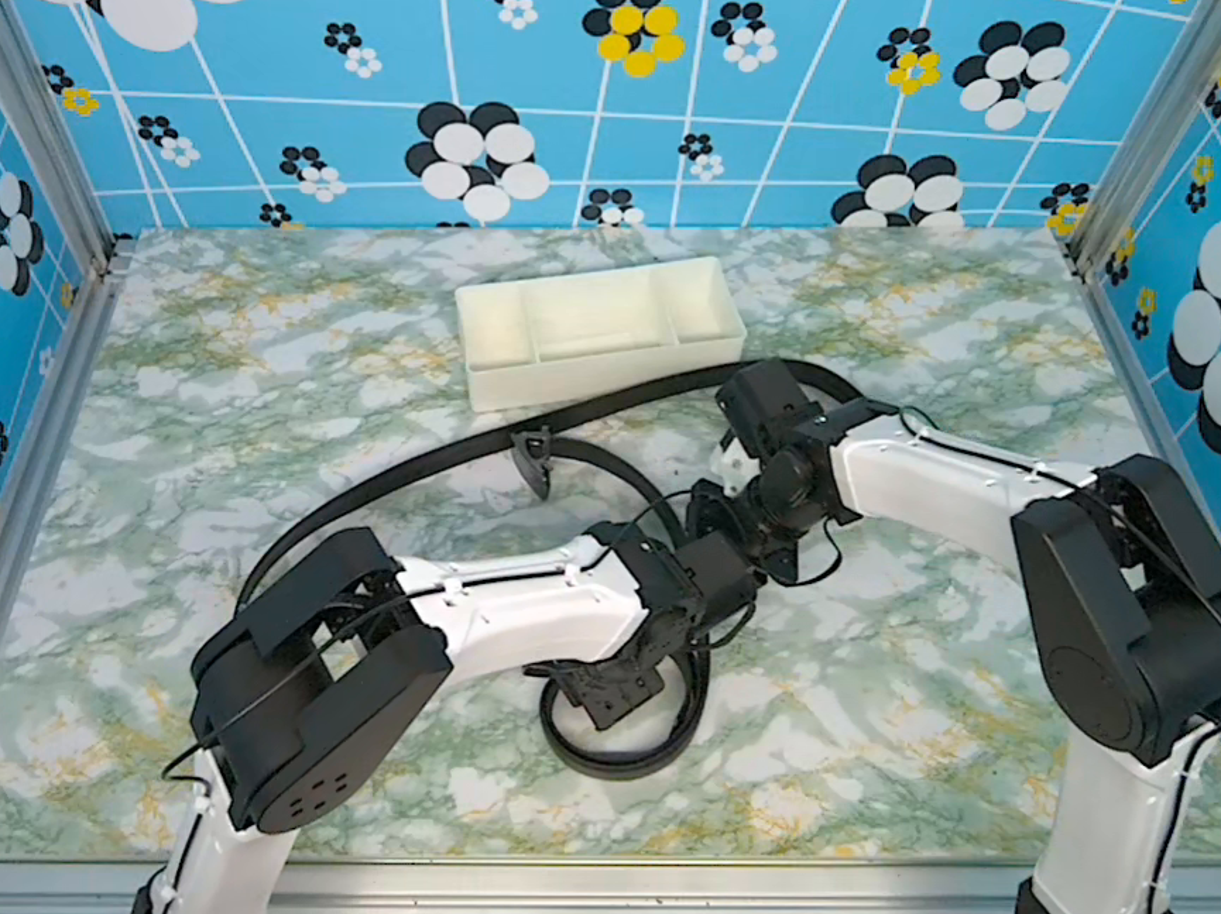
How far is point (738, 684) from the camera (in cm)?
89.9
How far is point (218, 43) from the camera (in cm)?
106.0
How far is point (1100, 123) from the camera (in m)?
1.135
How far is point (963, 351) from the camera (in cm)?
113.9
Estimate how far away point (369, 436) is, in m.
1.063
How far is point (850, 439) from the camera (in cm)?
70.3
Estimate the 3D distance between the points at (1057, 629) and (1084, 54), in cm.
75.7
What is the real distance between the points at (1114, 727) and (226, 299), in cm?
95.1
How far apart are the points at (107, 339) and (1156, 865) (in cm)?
104.6
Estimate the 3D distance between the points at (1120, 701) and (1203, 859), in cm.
45.9
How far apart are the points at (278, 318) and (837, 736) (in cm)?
71.2
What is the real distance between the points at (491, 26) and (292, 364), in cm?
41.5
